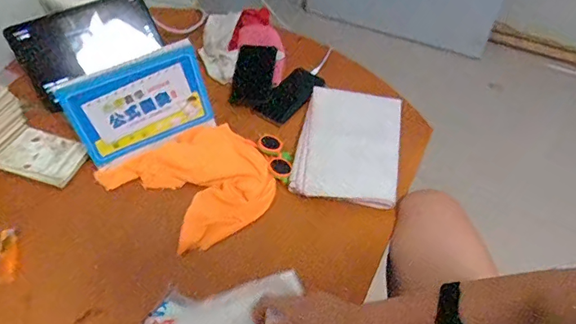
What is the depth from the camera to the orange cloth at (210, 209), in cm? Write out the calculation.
Edges: (95, 173), (276, 193)
Actual span across the line of sight: about 30.2 cm
Span in pixels = sqrt((276 - 95)^2 + (193 - 173)^2) = 182 px
Focal length: about 440 px
Distance = focal length * actual span / span in pixels = 440 * 30.2 / 182 = 73.0 cm
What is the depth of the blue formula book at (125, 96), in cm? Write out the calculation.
Edges: (73, 129), (202, 75)
Actual span across the line of sight: about 22.5 cm
Span in pixels = sqrt((202 - 73)^2 + (129 - 75)^2) = 140 px
Distance = focal length * actual span / span in pixels = 440 * 22.5 / 140 = 70.7 cm
